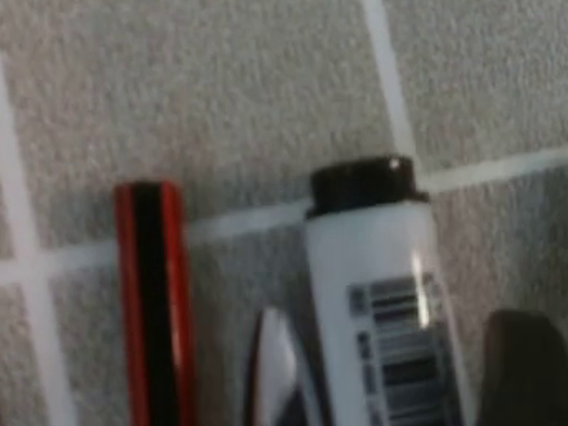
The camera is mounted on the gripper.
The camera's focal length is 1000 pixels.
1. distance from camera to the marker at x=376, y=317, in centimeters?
It's 11.8 cm away.
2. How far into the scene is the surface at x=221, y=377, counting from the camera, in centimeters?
That's 12.7 cm.
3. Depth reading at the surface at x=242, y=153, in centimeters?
Somewhere near 13.0 cm.
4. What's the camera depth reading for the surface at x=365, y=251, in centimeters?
11.9 cm from the camera.
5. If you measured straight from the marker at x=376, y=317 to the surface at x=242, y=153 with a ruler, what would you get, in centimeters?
Looks like 2.8 cm.
